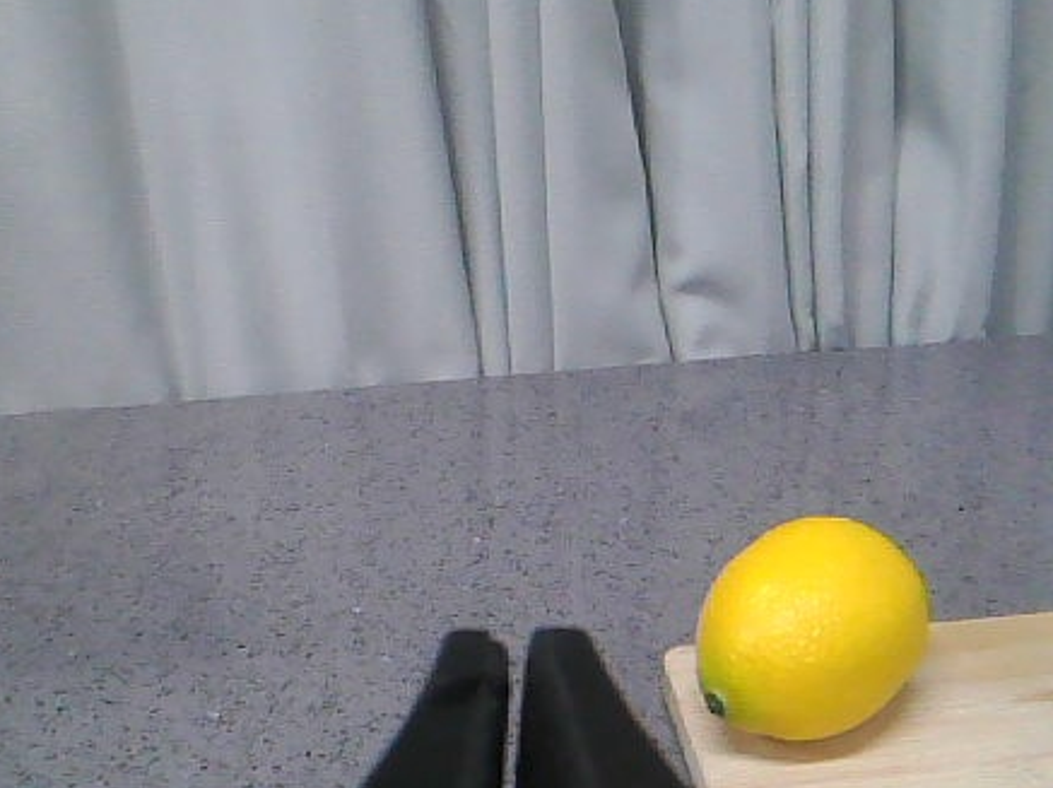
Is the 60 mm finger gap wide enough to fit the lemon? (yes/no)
no
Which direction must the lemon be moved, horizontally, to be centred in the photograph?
left
